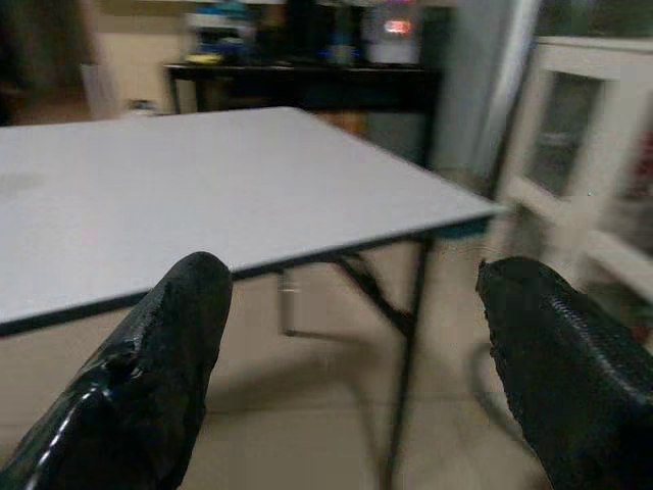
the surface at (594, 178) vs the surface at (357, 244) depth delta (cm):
52.8
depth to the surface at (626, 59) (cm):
85.5
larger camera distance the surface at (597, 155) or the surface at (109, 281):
surface at (597, 155)
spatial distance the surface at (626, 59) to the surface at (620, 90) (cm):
6.0
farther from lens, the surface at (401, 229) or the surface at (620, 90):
surface at (620, 90)
